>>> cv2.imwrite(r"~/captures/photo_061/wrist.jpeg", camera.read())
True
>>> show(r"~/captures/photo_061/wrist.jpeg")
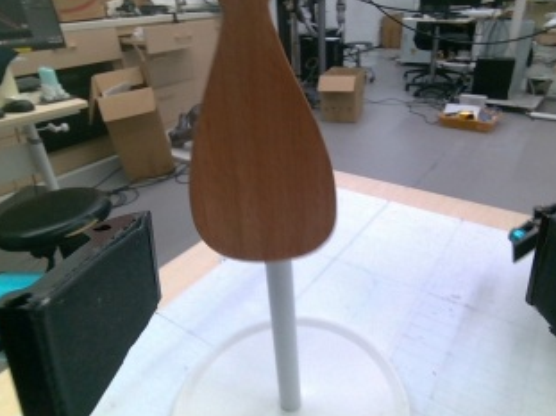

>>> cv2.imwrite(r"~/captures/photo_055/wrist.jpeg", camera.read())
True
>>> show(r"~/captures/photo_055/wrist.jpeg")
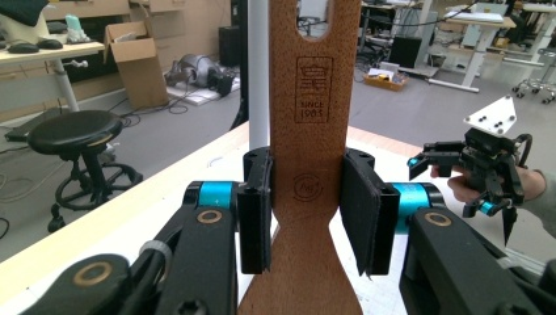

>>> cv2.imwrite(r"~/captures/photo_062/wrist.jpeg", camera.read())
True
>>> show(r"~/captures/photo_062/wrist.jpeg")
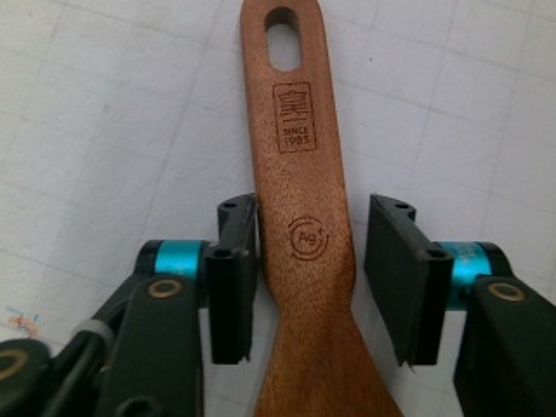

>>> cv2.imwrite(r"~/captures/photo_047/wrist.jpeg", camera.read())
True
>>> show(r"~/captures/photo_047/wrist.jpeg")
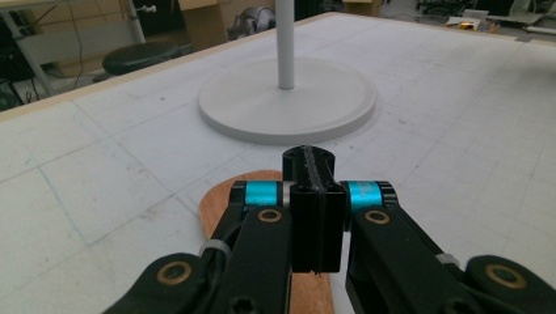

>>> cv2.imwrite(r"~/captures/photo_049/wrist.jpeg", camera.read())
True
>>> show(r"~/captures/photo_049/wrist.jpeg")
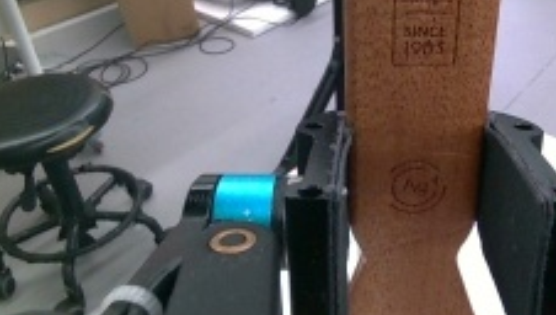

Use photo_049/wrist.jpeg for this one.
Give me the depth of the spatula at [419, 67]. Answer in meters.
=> around 0.08 metres
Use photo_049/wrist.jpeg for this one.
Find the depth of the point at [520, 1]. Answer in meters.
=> around 2.47 metres
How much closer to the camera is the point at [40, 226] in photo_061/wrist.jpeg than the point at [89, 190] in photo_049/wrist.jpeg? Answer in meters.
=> 0.45 metres
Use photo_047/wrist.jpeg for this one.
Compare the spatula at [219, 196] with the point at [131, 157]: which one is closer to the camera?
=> the spatula at [219, 196]
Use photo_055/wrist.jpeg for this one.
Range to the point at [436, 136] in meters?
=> around 2.08 metres
